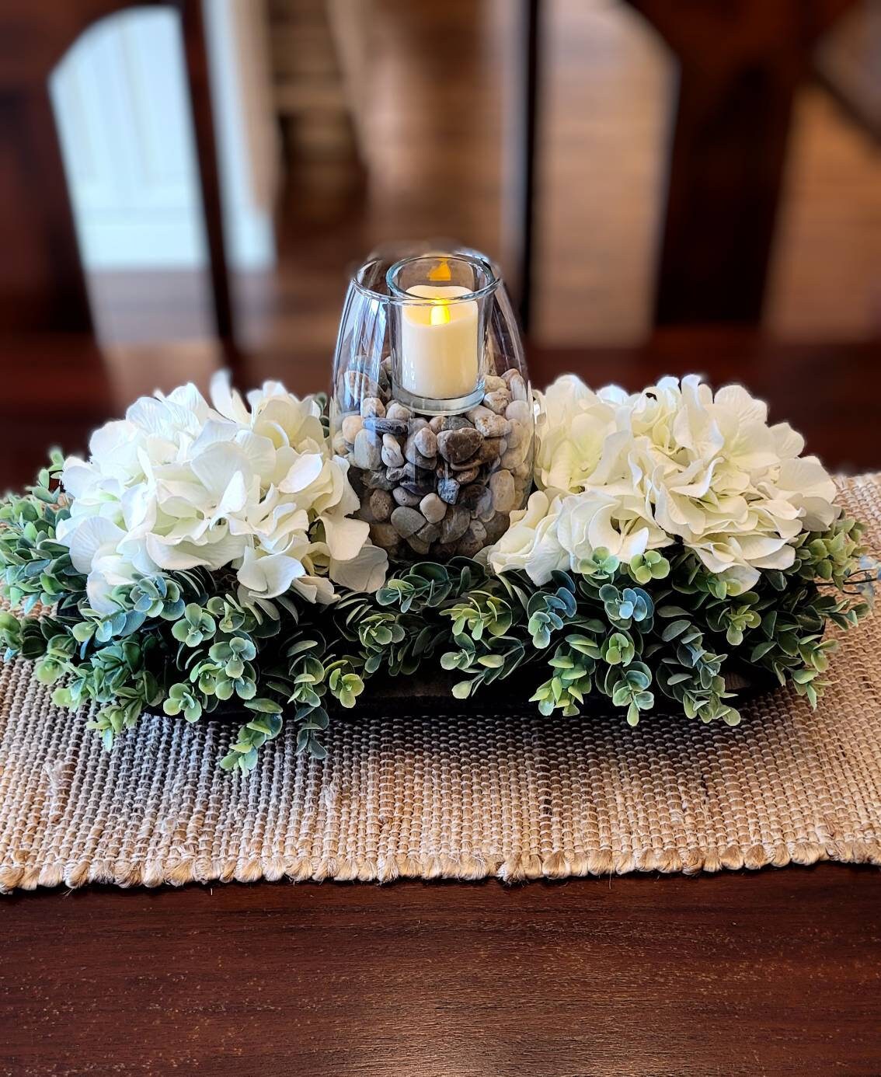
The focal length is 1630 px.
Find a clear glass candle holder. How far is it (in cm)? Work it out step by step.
Location: (432, 404)
Opposite edges: (421, 253), (445, 559)
Span in the image = sqrt((445 - 421)^2 + (559 - 253)^2) = 307 px
Physical span: about 15.0 cm
Depth = focal length * physical span / span in the image = 1630 * 15.0 / 307 = 79.6 cm
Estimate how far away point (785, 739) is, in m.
0.81
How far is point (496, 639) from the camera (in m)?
0.77
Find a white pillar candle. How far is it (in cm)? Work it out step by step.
Location: (438, 343)
Opposite edges: (438, 399), (440, 284)
Span in the image = sqrt((440 - 438)^2 + (399 - 284)^2) = 115 px
Physical span: about 5.5 cm
Depth = focal length * physical span / span in the image = 1630 * 5.5 / 115 = 78.0 cm
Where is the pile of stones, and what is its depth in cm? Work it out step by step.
Location: (437, 465)
Opposite edges: (335, 440), (529, 486)
Span in the image = sqrt((529 - 335)^2 + (486 - 440)^2) = 199 px
Physical span: about 9.7 cm
Depth = focal length * physical span / span in the image = 1630 * 9.7 / 199 = 79.5 cm
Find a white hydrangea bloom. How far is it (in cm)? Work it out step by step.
Location: (665, 482)
Opposite edges: (535, 479), (833, 485)
Span in the image = sqrt((833 - 535)^2 + (485 - 479)^2) = 298 px
Physical span: about 14.2 cm
Depth = focal length * physical span / span in the image = 1630 * 14.2 / 298 = 77.7 cm
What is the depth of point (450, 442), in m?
0.78
